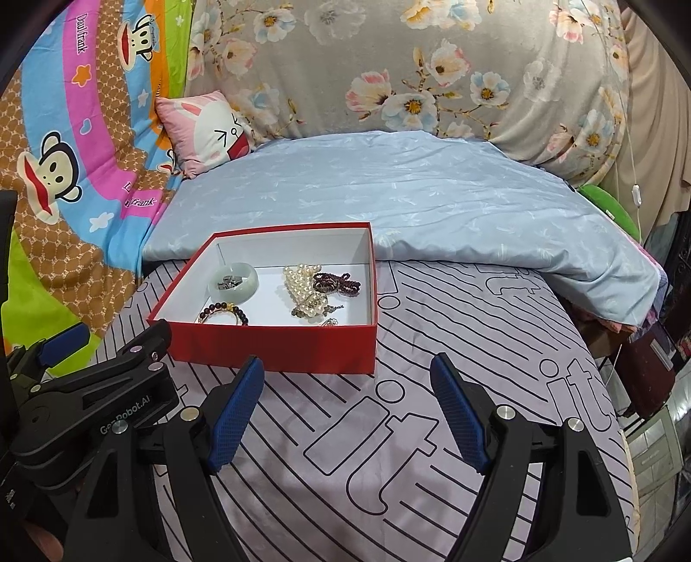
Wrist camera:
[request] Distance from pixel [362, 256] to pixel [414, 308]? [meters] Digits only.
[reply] 0.111
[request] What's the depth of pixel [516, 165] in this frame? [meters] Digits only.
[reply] 0.786
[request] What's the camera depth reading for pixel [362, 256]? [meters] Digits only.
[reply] 0.368
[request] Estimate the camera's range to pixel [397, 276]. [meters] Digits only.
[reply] 0.350
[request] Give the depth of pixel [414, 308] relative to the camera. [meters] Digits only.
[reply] 0.300
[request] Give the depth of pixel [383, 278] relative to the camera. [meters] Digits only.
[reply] 0.349
